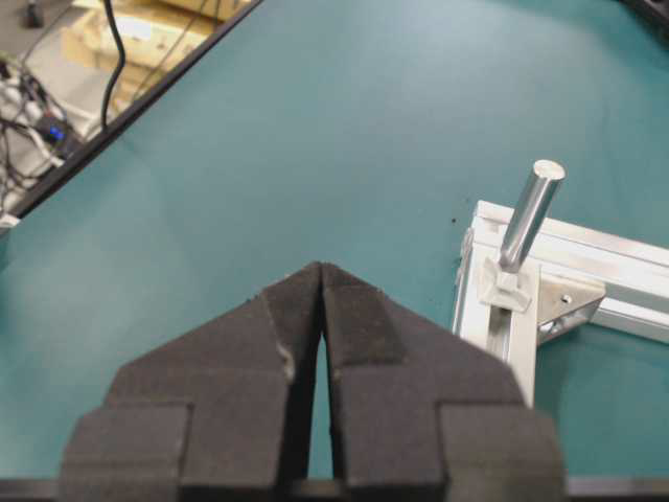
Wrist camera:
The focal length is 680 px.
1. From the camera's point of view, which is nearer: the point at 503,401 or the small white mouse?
I can't tell, because I don't see any small white mouse.
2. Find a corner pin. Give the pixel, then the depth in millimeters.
532,214, 241 millimeters
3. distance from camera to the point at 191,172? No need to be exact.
It's about 336 millimeters away.
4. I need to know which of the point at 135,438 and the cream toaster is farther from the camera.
I don't see the cream toaster anywhere in the frame.
